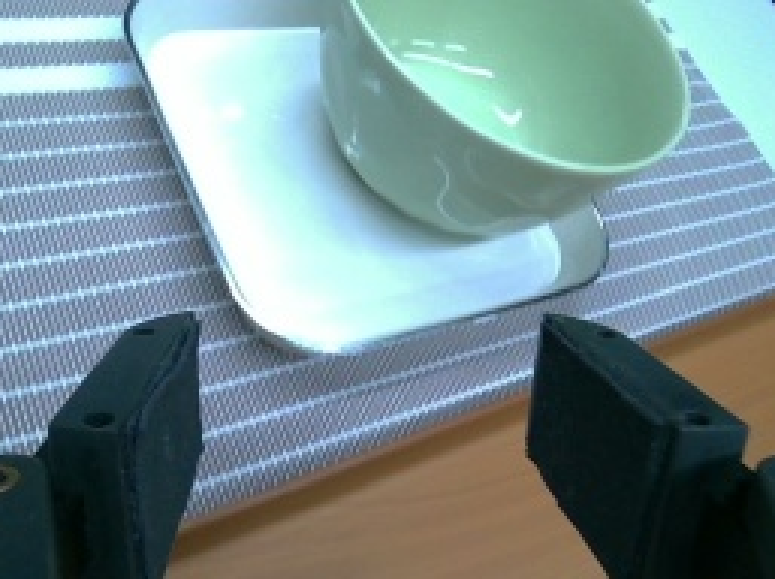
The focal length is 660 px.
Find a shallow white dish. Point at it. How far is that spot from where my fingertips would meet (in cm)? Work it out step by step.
Where the fingertips would meet: at (384, 373), depth ~ 11.2 cm
Shallow white dish: at (351, 278), depth ~ 21.7 cm
Forward = object depth - fingertip depth = 21.7 - 11.2 = 10.5 cm
Right of the fingertips ~ -0.1 cm
Down from the fingertips ~ -2.9 cm
Straight-line distance = sqrt(forward**2 + right**2 + down**2) = sqrt(10.5**2 + (-0.1)**2 + (-2.9)**2) = 10.9 cm
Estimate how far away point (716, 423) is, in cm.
7.5
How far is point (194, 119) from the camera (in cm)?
22.4
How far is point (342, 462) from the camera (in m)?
0.17
